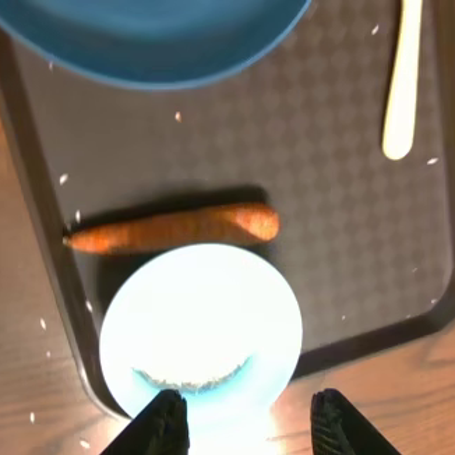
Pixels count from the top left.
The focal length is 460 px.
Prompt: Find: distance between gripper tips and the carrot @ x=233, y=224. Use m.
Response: about 0.191 m

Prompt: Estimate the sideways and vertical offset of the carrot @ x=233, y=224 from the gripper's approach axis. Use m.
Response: 0.006 m left, 0.035 m down

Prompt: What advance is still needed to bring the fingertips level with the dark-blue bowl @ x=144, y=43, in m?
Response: about 0.216 m

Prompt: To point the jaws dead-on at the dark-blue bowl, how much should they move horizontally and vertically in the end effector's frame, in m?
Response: 0.058 m left, 0.065 m up

